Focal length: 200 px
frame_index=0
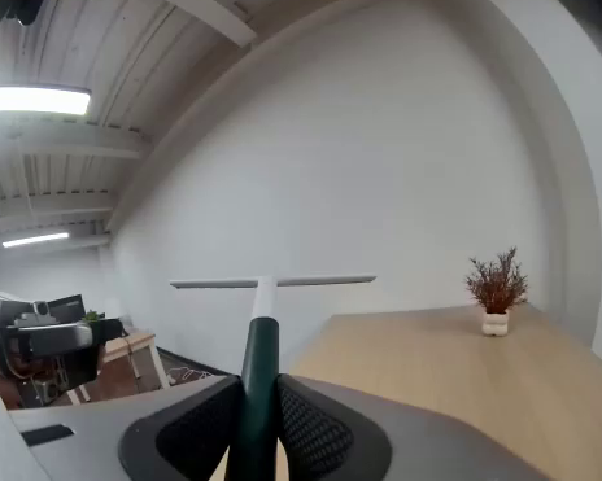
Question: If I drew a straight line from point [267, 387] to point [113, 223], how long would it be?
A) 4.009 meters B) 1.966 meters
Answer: A

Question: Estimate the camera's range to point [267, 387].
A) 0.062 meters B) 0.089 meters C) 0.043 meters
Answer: B

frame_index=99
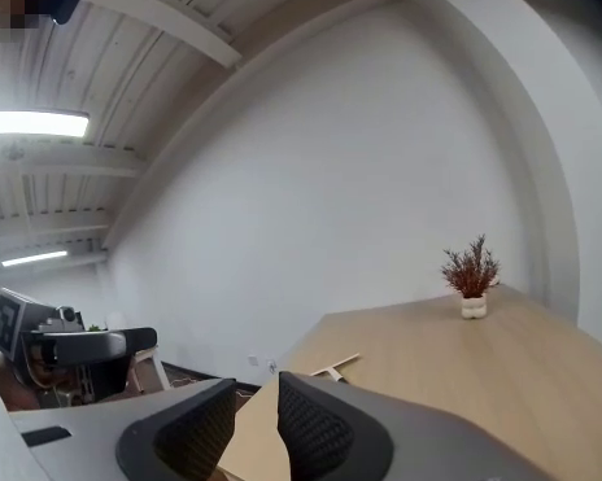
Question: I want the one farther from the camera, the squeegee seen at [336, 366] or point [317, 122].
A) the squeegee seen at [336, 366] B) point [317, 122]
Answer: B

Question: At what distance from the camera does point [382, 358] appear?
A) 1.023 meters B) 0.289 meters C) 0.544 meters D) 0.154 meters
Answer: C

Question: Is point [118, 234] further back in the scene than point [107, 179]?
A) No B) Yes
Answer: B

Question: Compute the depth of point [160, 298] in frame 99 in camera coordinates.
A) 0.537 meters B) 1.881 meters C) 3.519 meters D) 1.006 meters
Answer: B

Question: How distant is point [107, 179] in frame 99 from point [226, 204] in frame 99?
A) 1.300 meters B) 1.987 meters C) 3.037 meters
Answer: B

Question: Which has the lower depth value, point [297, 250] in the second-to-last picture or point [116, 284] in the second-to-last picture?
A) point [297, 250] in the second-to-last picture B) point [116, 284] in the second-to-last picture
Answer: A

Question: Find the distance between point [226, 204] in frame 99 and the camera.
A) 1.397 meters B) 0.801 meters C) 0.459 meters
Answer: A

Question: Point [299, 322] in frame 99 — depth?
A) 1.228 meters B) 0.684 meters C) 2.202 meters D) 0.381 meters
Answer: A

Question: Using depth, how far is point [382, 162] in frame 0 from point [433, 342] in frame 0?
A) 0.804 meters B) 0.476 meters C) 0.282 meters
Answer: A

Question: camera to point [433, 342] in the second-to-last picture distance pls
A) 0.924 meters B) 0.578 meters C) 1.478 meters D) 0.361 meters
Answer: B

